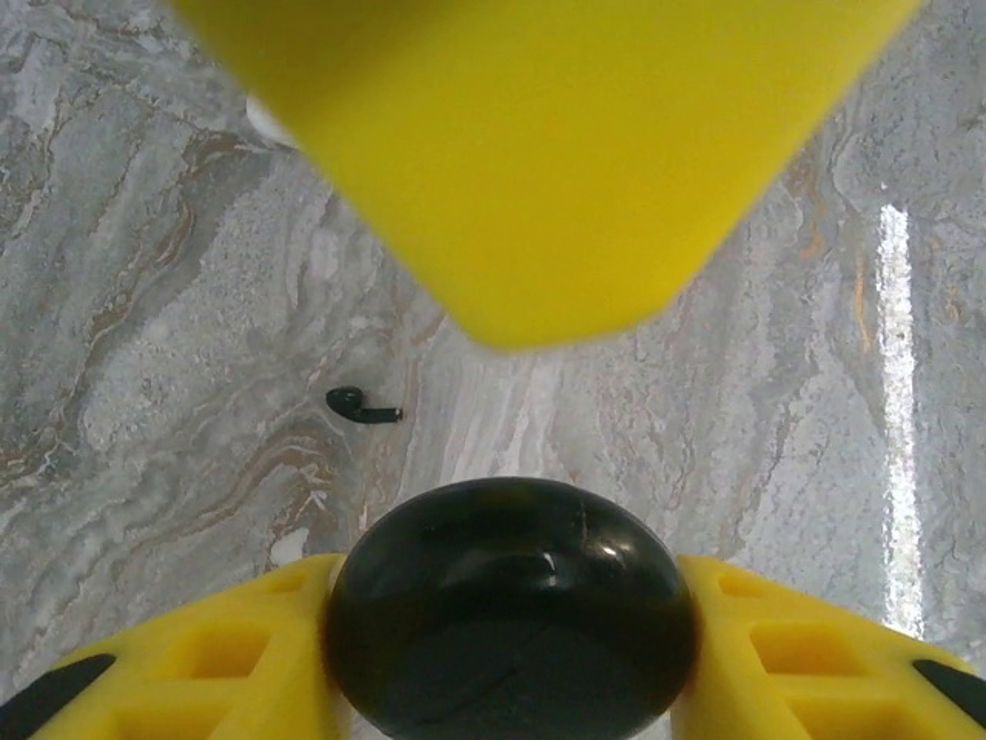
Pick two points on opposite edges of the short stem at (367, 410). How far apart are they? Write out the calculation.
Actual size ≈ 3.1 cm
Endpoints: (329, 391), (392, 423)
Size in pixels = √((392 - 329)² + (423 - 391)²) = 71 px
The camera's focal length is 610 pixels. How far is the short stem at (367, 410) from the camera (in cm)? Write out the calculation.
Distance = focal length × actual size / size in pixels = 610 × 3.1 / 71 = 26.6 cm
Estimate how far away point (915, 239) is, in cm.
22.0
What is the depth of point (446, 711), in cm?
7.2
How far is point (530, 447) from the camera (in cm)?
24.4
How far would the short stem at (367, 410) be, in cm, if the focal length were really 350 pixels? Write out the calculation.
Distance = focal length × actual size / size in pixels = 350 × 3.1 / 71 = 15.3 cm
